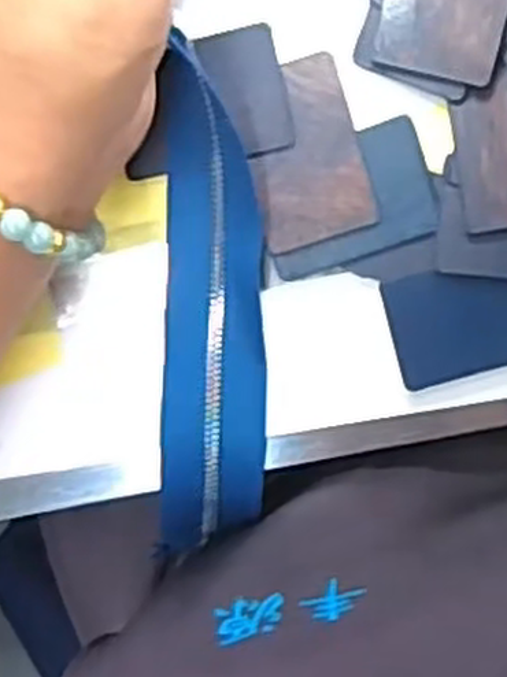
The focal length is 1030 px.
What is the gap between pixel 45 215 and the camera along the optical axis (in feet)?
0.844

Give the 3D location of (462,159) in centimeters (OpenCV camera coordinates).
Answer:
(6.1, -5.2, 29.9)

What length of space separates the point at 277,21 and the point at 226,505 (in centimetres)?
14.7

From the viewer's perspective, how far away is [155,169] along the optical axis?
0.311 m

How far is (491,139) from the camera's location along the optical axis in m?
0.297

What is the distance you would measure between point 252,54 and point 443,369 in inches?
4.21

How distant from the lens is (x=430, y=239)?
302 millimetres

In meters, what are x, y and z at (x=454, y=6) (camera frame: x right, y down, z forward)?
(0.057, -0.093, 0.291)

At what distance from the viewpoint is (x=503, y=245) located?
299mm

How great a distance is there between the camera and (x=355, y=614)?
0.250 m

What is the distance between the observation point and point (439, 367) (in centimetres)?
30.7

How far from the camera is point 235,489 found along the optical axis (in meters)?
0.322

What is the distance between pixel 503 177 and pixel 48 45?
0.133 metres

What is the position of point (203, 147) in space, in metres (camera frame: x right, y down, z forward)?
(-0.014, -0.055, 0.303)

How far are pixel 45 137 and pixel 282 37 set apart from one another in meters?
0.091

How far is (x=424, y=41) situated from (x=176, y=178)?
8.1 centimetres

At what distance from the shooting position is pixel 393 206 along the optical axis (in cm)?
30.4
